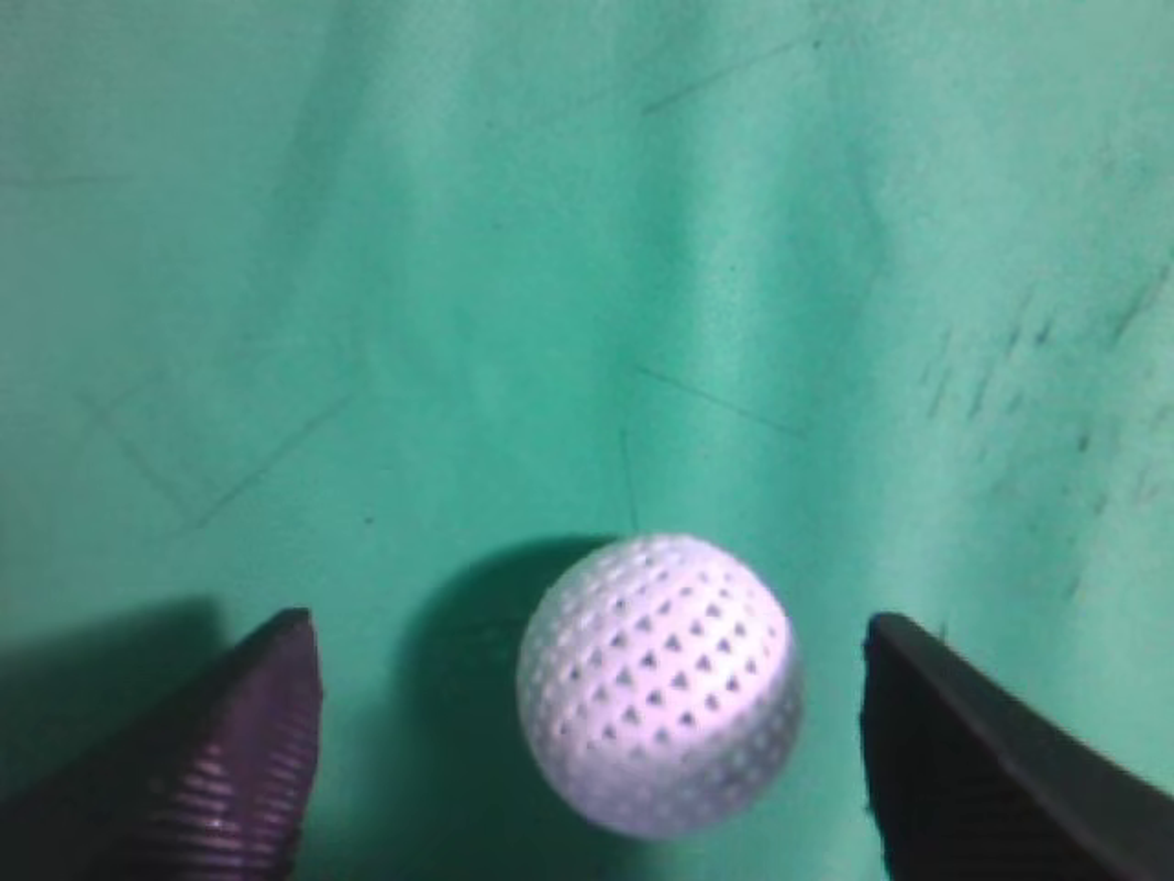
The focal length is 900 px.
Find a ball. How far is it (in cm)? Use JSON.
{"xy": [661, 683], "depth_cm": 11.4}
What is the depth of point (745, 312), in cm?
15.1
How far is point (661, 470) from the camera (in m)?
0.153
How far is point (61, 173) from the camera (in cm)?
15.3
